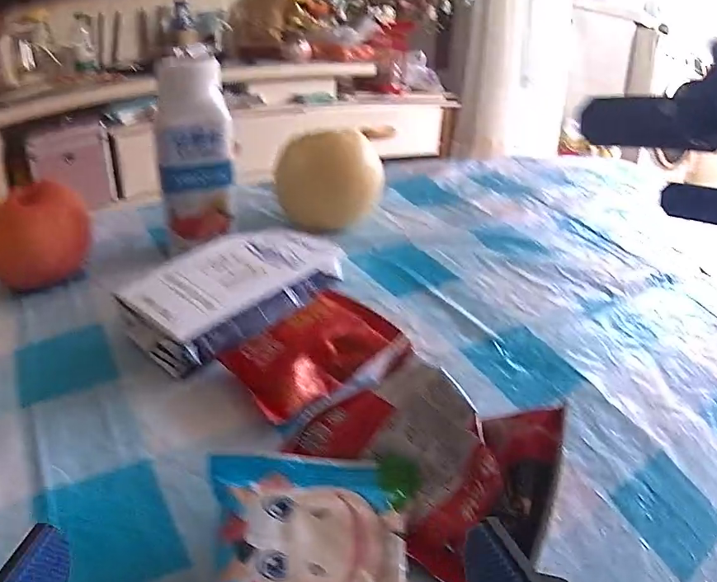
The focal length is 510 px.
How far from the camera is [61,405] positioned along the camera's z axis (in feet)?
0.682

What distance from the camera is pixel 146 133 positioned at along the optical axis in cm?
123.7

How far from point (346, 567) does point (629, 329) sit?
271 mm

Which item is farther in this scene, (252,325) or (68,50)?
(68,50)

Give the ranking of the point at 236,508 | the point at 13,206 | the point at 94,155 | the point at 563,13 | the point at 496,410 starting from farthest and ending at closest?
1. the point at 563,13
2. the point at 94,155
3. the point at 13,206
4. the point at 496,410
5. the point at 236,508

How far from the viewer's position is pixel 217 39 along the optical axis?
1.438 meters

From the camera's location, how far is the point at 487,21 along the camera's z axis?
155.9cm

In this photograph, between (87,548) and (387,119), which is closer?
(87,548)

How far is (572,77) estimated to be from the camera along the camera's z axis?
213.3cm

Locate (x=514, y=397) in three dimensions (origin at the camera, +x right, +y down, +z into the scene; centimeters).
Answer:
(8.0, 5.1, 24.5)

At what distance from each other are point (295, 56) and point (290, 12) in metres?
0.204

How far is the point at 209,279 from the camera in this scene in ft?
0.840

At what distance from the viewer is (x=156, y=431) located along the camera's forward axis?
0.203 meters

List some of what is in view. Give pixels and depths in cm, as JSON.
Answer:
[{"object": "flattened white carton", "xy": [227, 279], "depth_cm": 25.9}, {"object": "red apple", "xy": [37, 234], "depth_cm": 26.9}, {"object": "milk bottle", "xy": [194, 156], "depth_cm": 29.6}, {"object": "cartoon cow", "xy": [320, 542], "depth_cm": 14.3}, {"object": "yellow pear", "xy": [326, 180], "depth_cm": 35.4}]

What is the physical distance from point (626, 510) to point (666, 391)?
107mm

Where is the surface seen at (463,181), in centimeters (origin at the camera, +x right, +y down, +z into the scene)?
(11.2, -11.7, 52.3)

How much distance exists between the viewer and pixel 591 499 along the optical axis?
194 millimetres

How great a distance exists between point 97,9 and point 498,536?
168.6 cm
